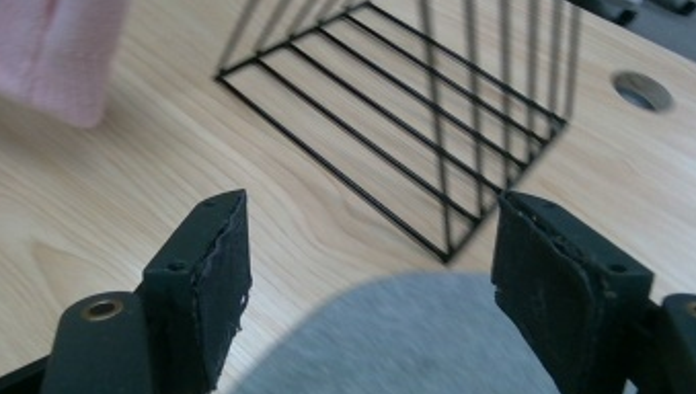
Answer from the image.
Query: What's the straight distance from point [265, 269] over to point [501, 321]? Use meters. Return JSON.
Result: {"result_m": 0.12}
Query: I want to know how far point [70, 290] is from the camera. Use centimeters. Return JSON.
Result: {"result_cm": 20}
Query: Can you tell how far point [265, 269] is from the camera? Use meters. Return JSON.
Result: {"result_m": 0.22}
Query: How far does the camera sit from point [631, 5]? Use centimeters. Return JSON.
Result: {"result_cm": 155}
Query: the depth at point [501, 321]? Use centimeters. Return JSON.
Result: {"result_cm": 22}
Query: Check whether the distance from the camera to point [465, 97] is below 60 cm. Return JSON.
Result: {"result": true}
